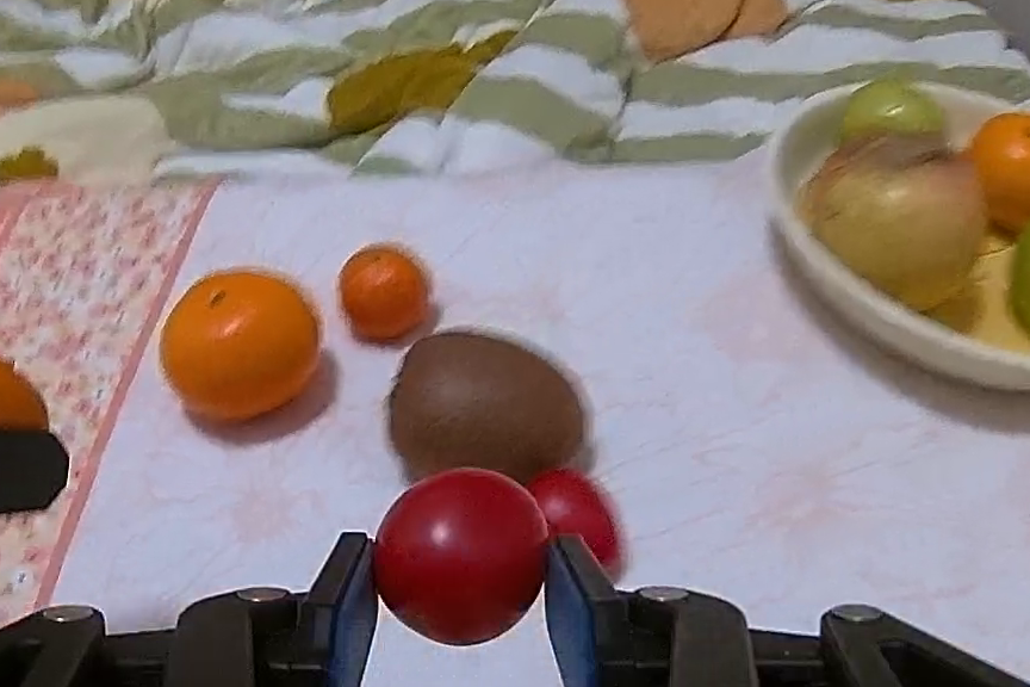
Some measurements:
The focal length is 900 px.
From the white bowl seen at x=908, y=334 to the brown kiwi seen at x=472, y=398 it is 15 cm.
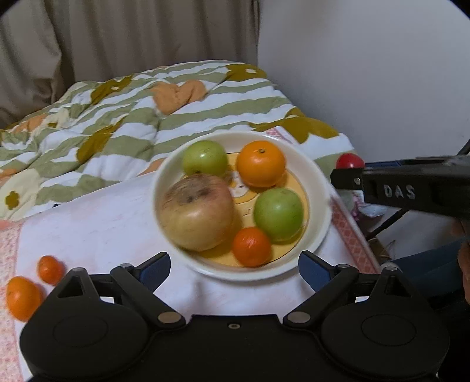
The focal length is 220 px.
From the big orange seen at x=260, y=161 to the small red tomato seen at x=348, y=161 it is 10 cm.
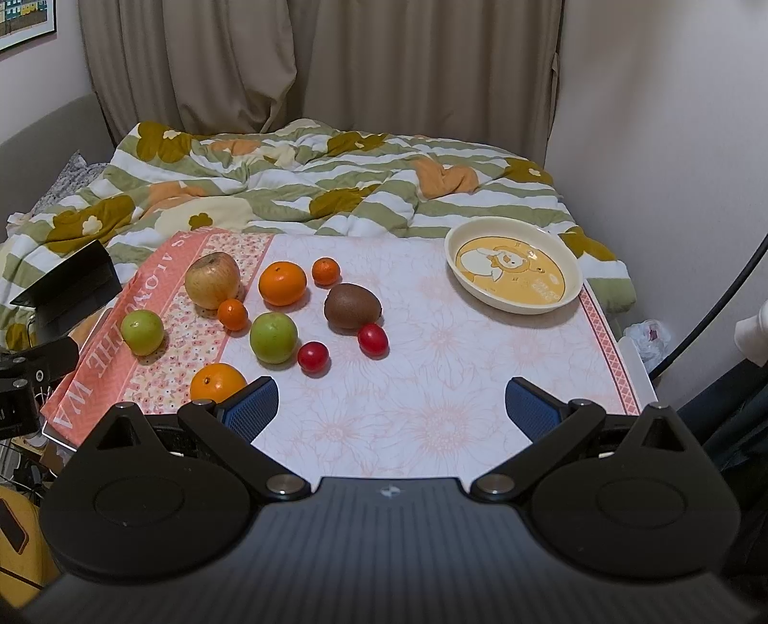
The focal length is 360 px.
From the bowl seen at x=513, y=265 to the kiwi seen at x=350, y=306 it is 25 cm.
